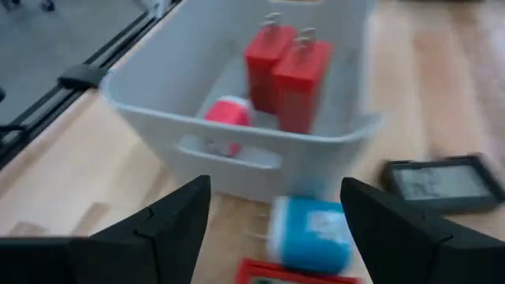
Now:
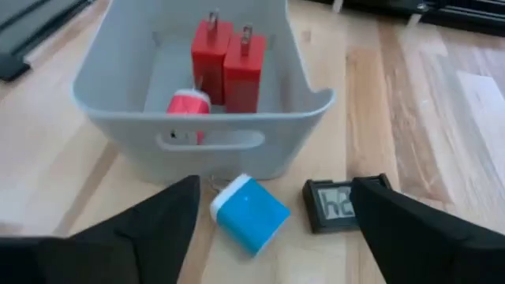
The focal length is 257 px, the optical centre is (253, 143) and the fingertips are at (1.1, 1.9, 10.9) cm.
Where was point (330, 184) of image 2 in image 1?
[408, 166]
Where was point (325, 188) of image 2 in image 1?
[405, 168]
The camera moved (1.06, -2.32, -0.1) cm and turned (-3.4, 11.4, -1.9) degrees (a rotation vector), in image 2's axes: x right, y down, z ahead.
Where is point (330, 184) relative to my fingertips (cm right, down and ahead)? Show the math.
Match in image 1: (408, 166)
Lens distortion: small
Without the rotation = (408, 166) rotated by (3.4, -11.4, 1.9) degrees = (344, 153)
Disparity in y = 153 - 184 = -31 px
Pixels from centre = 153 - 143 = 10 px
Depth = (focal length · move down - pixels from centre · move ahead) / disparity = (257 · (-2.32) - 10 · (-0.1)) / (-31) = (-596.24 - (-1)) / (-31) = -595.24 / (-31) = 19.2 cm
Right of the camera = (x - centre x) · depth / focal length = (330 - 253) · 19.2 / 257 = 5.8 cm
Down from the camera = (y - centre y) · depth / focal length = (184 - 143) · 19.2 / 257 = 3.1 cm
From the fingertips = (right, down, depth) - fingertips = (5.8, 3.1, 19.2) - (1.1, 1.9, 10.9) = (4.7, 1.2, 8.3) cm
Between the fingers? no
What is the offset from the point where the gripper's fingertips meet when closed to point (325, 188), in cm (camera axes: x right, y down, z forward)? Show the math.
Match in image 1: (405, 168)
Lens distortion: small
Without the rotation = (405, 168) rotated by (3.4, -11.4, 1.9) degrees = (341, 155)
Disparity in y = 155 - 188 = -33 px
Pixels from centre = 155 - 143 = 12 px
Depth = (focal length · move down - pixels from centre · move ahead) / disparity = (257 · (-2.32) - 12 · (-0.1)) / (-33) = (-596.24 - (-1.2)) / (-33) = -595.04 / (-33) = 18.0 cm
Right of the camera = (x - centre x) · depth / focal length = (325 - 253) · 18.0 / 257 = 5.0 cm
Down from the camera = (y - centre y) · depth / focal length = (188 - 143) · 18.0 / 257 = 3.2 cm
From the fingertips = (right, down, depth) - fingertips = (5.0, 3.2, 18.0) - (1.1, 1.9, 10.9) = (3.9, 1.3, 7.1) cm
Between the fingers? no
